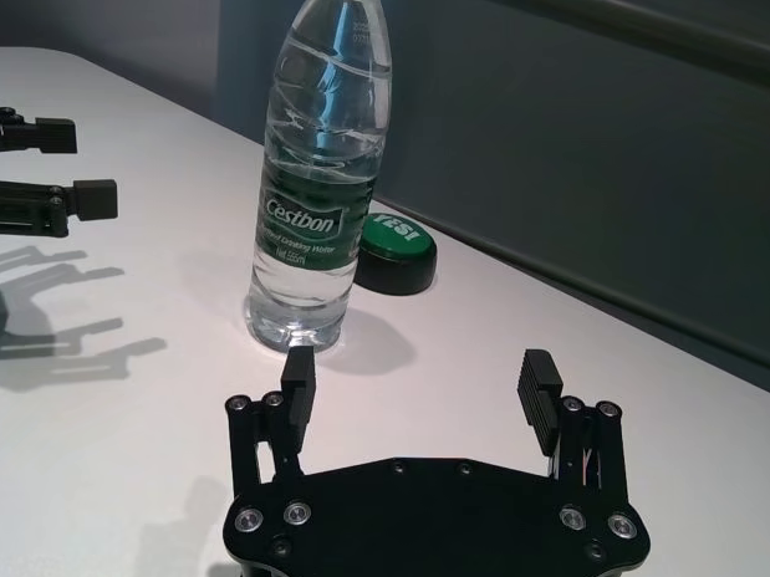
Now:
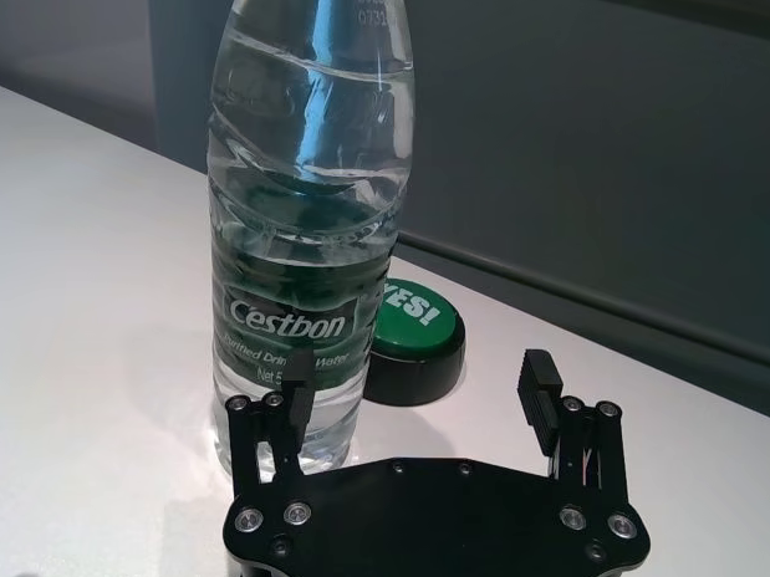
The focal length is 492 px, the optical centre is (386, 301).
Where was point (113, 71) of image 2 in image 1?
[185, 56]
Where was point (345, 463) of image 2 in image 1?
[345, 317]
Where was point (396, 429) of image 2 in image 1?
[381, 306]
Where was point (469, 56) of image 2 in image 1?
[472, 65]
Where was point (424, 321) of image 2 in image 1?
[408, 238]
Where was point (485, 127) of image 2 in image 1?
[482, 124]
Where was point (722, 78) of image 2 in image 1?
[671, 96]
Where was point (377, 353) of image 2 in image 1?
[373, 254]
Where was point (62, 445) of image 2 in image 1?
[168, 284]
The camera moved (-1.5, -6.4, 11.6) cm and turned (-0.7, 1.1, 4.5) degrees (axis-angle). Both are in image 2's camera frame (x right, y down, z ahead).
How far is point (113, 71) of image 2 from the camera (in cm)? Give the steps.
Match in image 1: (185, 56)
Lens distortion: small
Without the rotation = (185, 56) rotated by (0.7, -1.1, -4.5) degrees = (153, 64)
Shift in x = 153 − 113 = 40 px
Pixels from centre = 153 − 386 = -233 px
Depth = (focal length × move right − pixels from centre × move ahead) / shift = (492 × (-1.5) − (-233) × 11.6) / 40 = (-738 − (-2702.8)) / 40 = 1964.8 / 40 = 49.1 cm
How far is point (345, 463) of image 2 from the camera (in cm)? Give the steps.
Match in image 1: (345, 317)
Lens distortion: small
Without the rotation = (345, 317) rotated by (0.7, -1.1, -4.5) degrees = (337, 315)
Shift in y = 315 − 463 = -148 px
Pixels from centre = 315 − 301 = 14 px
Depth = (focal length × move down − pixels from centre × move ahead) / shift = (492 × (-6.4) − 14 × 11.6) / (-148) = (-3148.8 − 162.4) / (-148) = -3311.2 / (-148) = 22.4 cm
